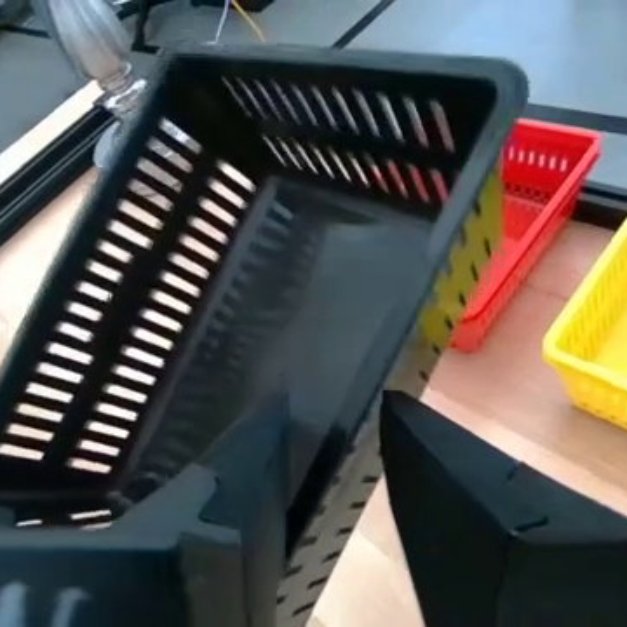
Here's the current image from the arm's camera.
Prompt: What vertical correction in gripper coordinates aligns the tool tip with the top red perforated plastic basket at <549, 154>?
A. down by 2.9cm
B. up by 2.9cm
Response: B.

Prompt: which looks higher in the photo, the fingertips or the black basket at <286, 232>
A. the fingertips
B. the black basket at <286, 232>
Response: B.

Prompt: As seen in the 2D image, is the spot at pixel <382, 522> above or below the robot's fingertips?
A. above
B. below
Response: B.

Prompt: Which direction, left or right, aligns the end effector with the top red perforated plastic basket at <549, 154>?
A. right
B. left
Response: A.

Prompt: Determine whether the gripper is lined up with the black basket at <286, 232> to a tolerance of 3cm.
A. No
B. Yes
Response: B.

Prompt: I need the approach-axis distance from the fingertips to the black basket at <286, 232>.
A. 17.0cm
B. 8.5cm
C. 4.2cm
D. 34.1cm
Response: B.

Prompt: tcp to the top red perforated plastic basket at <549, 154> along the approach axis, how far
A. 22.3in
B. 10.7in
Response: B.

